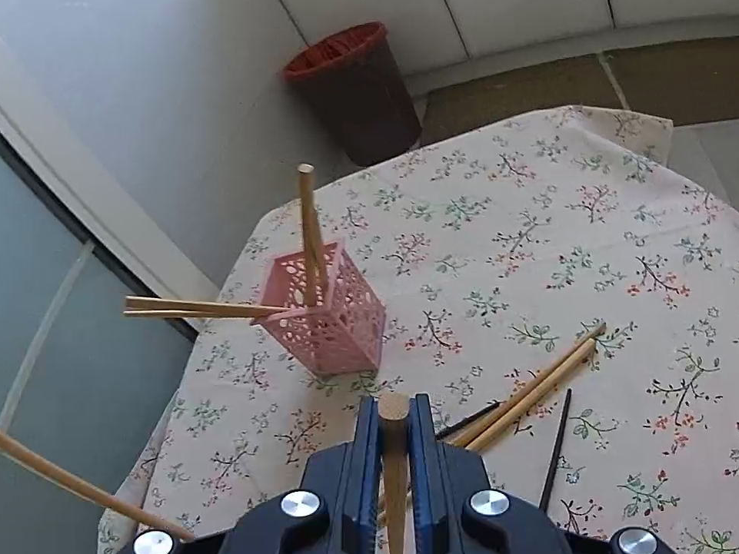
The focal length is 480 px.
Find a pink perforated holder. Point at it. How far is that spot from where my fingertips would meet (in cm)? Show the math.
Where the fingertips would meet: pixel (399, 427), depth ≈ 12.9 cm
Pink perforated holder: pixel (332, 338), depth ≈ 39.1 cm
Forward = object depth − fingertip depth = 39.1 − 12.9 = 26.2 cm
Right of the fingertips ≈ -5.3 cm
Down from the fingertips ≈ -0.2 cm
Straight-line distance = √(forward² + right² + down²) = √(26.2² + (-5.3)² + (-0.2)²) = 26.7 cm
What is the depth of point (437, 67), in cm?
119.0
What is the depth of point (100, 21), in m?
0.57
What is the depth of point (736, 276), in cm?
32.1
